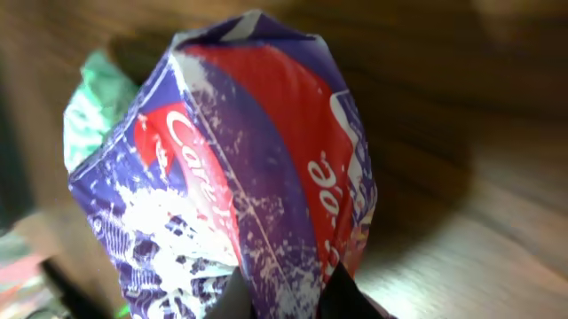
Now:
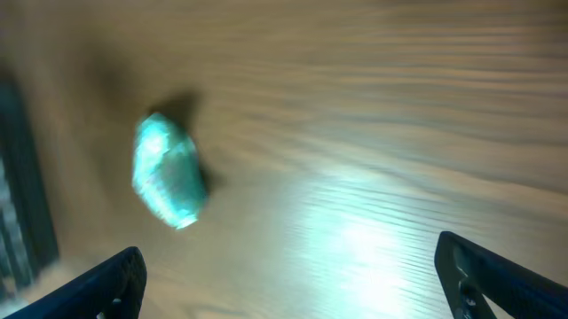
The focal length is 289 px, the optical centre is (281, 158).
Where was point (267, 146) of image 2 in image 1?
hidden
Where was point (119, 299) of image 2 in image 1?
on the gripper
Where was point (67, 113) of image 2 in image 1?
[13, 43]
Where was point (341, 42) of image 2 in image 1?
out of view
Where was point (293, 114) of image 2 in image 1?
hidden
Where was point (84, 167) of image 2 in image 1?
[42, 117]
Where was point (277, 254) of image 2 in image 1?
hidden
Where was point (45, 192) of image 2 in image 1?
[15, 139]
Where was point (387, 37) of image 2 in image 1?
out of view
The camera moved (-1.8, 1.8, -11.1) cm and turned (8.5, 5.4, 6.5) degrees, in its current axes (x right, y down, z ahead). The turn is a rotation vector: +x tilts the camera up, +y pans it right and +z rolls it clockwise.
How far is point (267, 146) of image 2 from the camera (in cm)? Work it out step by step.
Same point in image 1: hidden, so can't triangulate
Depth ≈ 25.5 cm
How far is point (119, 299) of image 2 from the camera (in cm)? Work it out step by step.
Same point in image 1: it moves with the camera, so can't triangulate
Depth ≈ 8.2 cm
